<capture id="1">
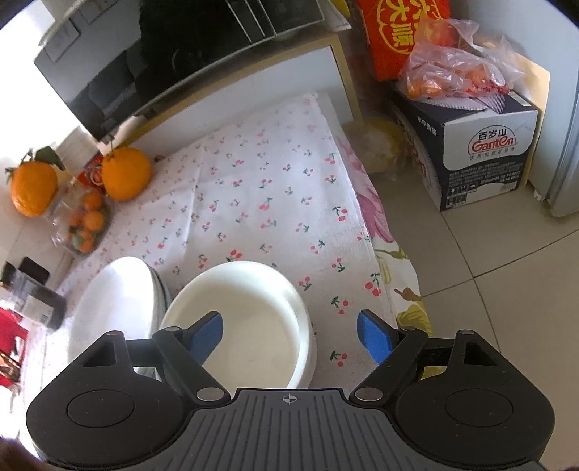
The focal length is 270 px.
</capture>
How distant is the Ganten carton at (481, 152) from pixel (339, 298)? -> Approximately 0.449m.
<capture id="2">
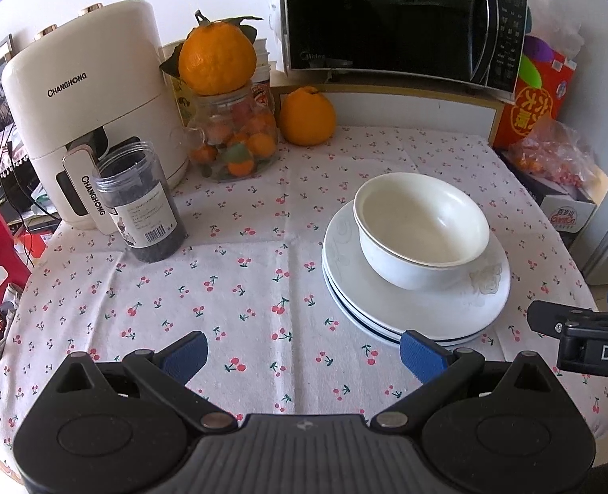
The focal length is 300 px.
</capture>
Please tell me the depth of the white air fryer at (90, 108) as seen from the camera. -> Approximately 0.249m.
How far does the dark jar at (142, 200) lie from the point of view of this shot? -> Approximately 0.255m.
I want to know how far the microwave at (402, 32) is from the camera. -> Approximately 0.384m.
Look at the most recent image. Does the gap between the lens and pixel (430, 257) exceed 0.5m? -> No.
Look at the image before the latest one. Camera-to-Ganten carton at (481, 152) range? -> Approximately 0.401m.
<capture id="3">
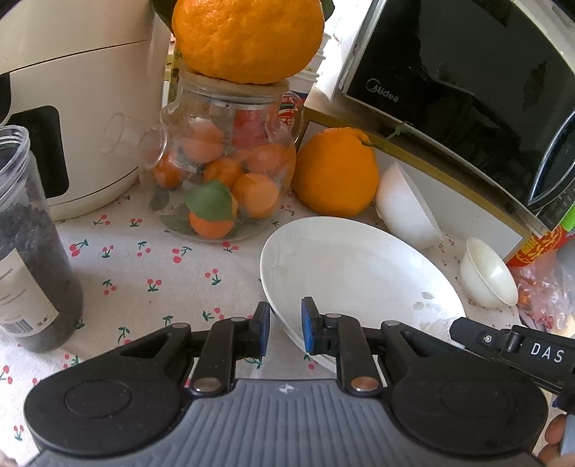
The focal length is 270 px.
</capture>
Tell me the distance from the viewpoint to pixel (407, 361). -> Approximately 0.068m.
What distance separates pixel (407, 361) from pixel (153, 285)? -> Approximately 0.164m.
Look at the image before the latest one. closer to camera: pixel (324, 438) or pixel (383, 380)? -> Pixel (324, 438).
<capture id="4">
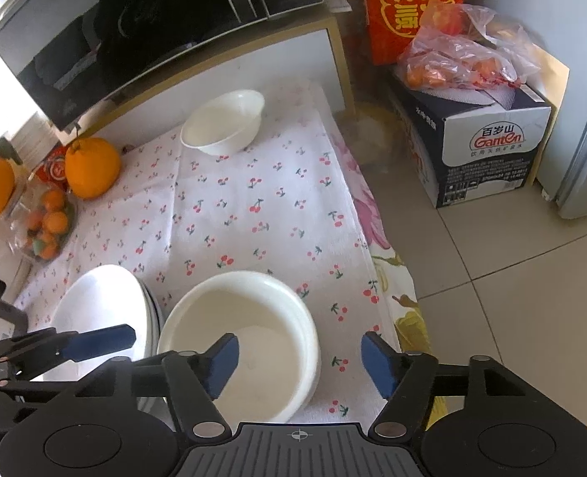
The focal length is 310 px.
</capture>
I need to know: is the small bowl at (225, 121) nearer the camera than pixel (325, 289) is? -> No.
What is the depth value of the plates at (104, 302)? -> Approximately 0.276m.
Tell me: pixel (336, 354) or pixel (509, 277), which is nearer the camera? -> Pixel (336, 354).
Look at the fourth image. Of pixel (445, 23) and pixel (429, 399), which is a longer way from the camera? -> Pixel (445, 23).
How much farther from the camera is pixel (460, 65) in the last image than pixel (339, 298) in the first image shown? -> 0.191m.
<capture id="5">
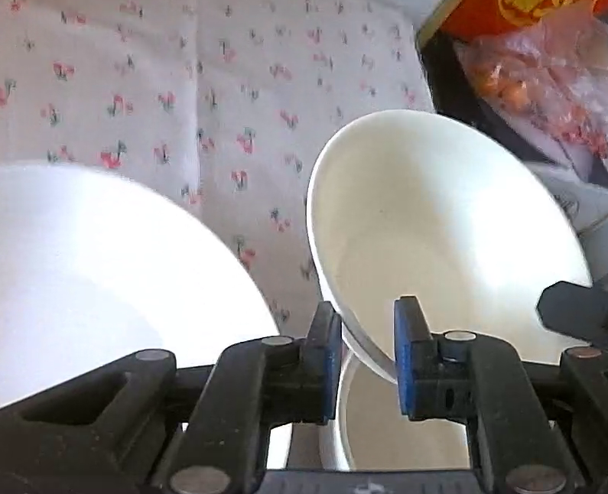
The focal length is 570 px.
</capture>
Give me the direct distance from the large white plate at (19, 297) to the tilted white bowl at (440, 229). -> Approximately 0.178m.
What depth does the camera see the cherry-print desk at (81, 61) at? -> Approximately 0.314m.
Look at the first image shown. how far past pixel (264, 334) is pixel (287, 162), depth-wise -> Approximately 0.132m.
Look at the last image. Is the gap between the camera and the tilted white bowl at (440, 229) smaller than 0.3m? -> Yes.
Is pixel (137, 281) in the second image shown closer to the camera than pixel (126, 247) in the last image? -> No.
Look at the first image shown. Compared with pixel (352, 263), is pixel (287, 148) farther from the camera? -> Yes.
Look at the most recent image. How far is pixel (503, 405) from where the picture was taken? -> Approximately 0.077m.
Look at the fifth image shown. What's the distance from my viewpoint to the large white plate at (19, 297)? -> Approximately 0.225m.
